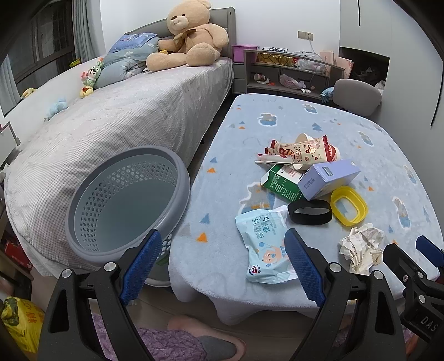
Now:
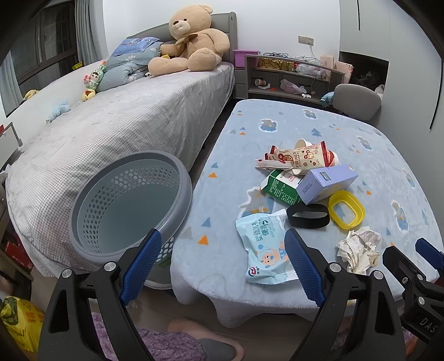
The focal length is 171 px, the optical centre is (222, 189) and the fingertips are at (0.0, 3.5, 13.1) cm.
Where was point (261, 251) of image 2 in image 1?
[262, 249]
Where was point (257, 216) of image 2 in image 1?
[257, 212]
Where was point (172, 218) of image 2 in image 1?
[170, 215]
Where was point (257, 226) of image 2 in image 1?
[257, 223]
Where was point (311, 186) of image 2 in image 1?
[313, 181]
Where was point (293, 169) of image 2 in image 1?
[294, 164]
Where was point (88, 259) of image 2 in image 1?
[86, 258]
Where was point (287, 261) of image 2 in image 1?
[288, 260]
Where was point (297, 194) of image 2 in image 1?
[299, 190]
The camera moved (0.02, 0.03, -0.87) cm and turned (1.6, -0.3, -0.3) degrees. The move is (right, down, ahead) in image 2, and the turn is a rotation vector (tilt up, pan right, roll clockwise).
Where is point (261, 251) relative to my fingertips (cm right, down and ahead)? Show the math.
Match in image 1: (262, 249)
Lens distortion: small
Without the rotation = (262, 249) rotated by (-1.6, 0.3, 0.3) degrees = (263, 255)
Parallax in y = 255 - 251 = 4 px, too small to triangulate
Estimated depth ≈ 19.4 cm
Right of the camera ≈ 4.6 cm
Down from the camera ≈ 7.5 cm
Offset = (right, down, depth) - fingertips = (4.6, 7.5, 19.4) - (0.0, 3.5, 13.1) = (4.6, 4.0, 6.3) cm
If I closed now, would that point be between the fingertips? no
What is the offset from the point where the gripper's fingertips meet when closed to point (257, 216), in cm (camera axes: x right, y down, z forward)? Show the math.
Match in image 1: (257, 212)
Lens distortion: small
Without the rotation = (257, 212) rotated by (-1.6, 0.3, 0.3) degrees = (258, 217)
Parallax in x = 258 - 257 = 1 px, too small to triangulate
Estimated depth ≈ 23.7 cm
Right of the camera = (x - centre x) * depth / focal length = (257 - 222) * 23.7 / 171 = 4.9 cm
Down from the camera = (y - centre y) * depth / focal length = (216 - 189) * 23.7 / 171 = 3.7 cm
Offset = (right, down, depth) - fingertips = (4.9, 3.7, 23.7) - (0.0, 3.5, 13.1) = (4.9, 0.2, 10.6) cm
If I closed now, would that point be between the fingertips? no
